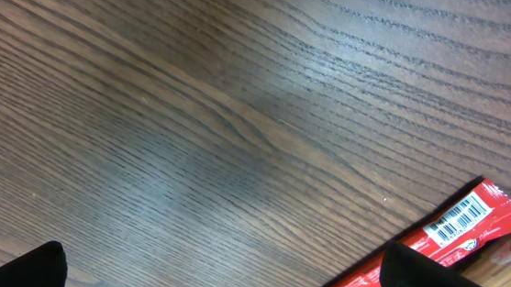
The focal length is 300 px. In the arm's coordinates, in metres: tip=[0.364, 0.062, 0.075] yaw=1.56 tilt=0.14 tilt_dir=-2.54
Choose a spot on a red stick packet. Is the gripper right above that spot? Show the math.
Red stick packet: pixel (475, 222)
Going straight down, the gripper lands at: (228, 163)
Gap right in the image: about 0.140 m
Gap up in the image: about -0.027 m
Image right, in the arm's axes = (cos(yaw), sin(yaw)) = (cos(1.56), sin(1.56)) = (0.011, 1.000)
Image up, in the arm's axes = (-sin(yaw), cos(yaw)) = (-1.000, 0.011)
Move = gap right * image right + gap up * image up = 0.140 * (0.011, 1.000) + (-0.027) * (-1.000, 0.011) = (0.029, 0.140) m
Goal = tip + move = (0.364, 0.062) + (0.029, 0.140) = (0.393, 0.202) m
Distance to move = sqrt(0.029^2 + 0.140^2) = 0.143 m
Lined up (within 0.02 m)? 0.143 >= 0.02, so no
